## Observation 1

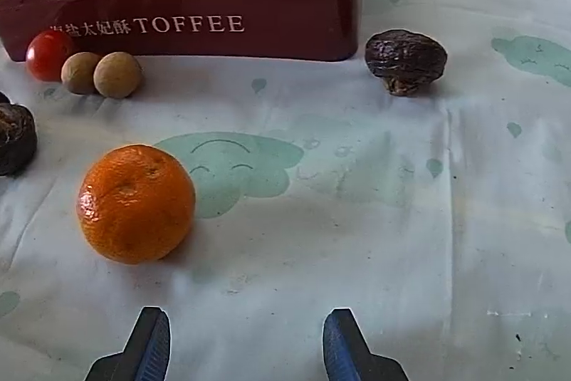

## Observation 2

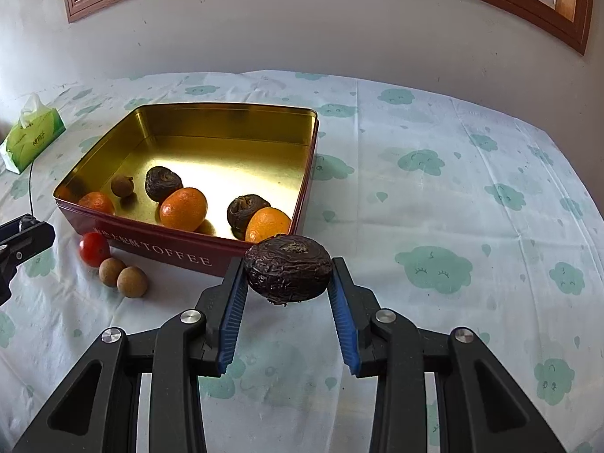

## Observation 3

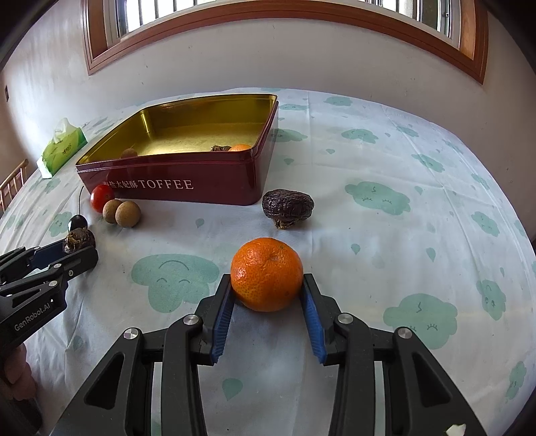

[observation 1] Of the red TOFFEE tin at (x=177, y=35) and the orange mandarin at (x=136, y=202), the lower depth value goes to the orange mandarin.
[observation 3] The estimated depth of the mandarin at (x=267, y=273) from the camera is 0.10 meters.
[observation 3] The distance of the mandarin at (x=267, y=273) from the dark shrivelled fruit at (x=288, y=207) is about 0.05 meters.
